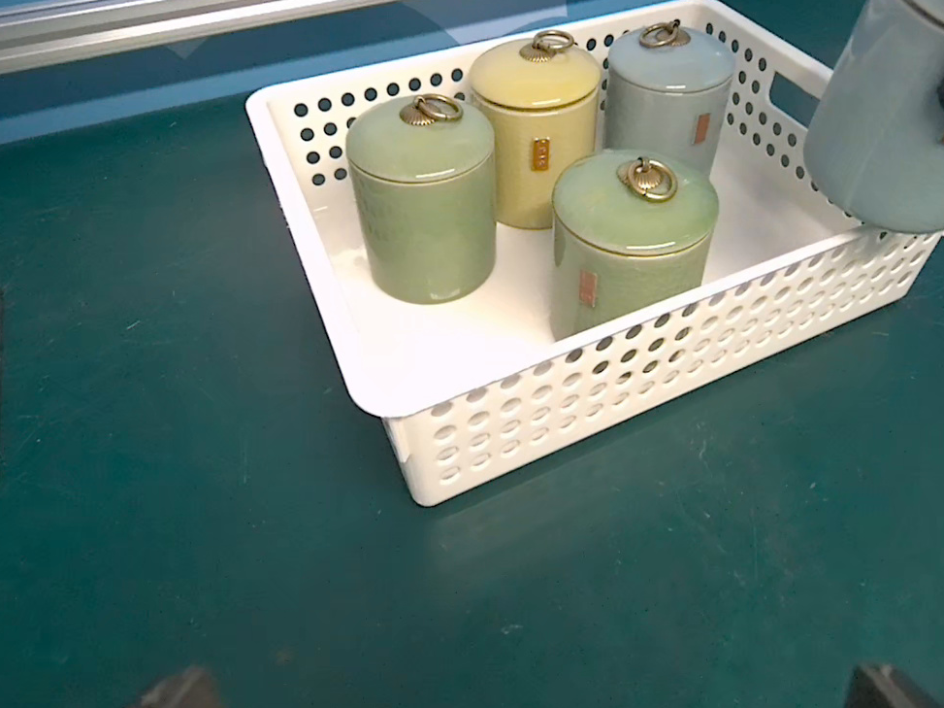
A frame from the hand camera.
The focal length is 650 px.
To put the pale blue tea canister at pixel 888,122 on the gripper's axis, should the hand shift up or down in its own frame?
up
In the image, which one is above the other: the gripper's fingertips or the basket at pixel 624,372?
the basket at pixel 624,372
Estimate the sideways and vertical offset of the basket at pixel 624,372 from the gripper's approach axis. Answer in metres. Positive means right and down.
0.040, 0.066
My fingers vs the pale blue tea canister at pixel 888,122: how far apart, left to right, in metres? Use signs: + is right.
0.137
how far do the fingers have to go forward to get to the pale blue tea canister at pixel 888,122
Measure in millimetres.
194
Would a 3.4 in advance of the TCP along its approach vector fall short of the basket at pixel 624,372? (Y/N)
Y
